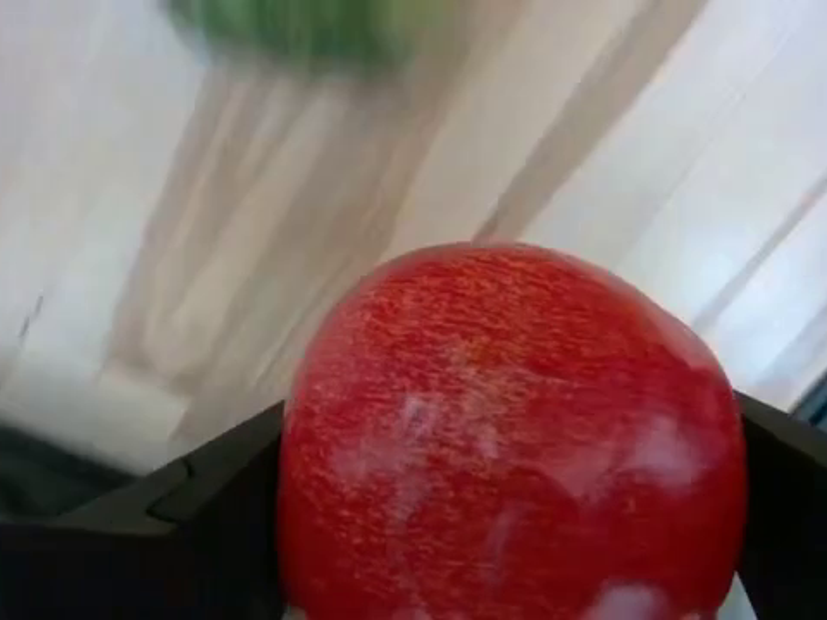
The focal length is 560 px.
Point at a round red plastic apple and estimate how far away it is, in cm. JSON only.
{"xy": [512, 433], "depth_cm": 6.8}
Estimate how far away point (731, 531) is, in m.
0.075
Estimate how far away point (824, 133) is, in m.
0.171
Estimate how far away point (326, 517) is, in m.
0.071
